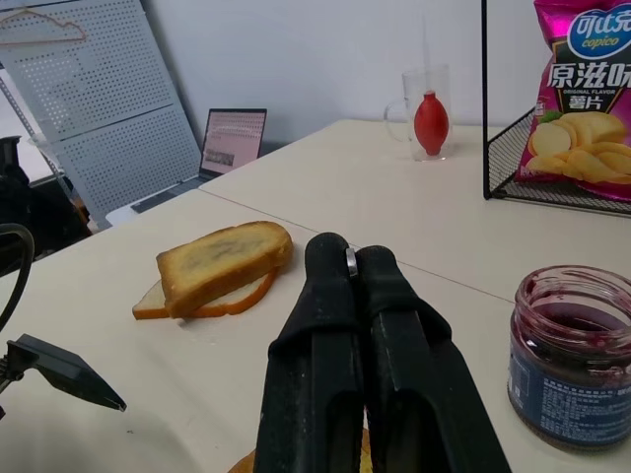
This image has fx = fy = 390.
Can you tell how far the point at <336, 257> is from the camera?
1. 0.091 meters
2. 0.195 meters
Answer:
1.
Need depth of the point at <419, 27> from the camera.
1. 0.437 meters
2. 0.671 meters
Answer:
2.
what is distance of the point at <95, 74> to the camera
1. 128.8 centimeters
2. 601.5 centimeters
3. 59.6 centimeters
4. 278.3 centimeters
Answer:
1.
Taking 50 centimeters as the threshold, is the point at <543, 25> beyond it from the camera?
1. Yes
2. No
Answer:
2.
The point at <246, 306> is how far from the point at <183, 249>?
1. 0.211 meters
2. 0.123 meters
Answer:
2.
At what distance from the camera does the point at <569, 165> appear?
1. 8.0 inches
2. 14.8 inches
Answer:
2.
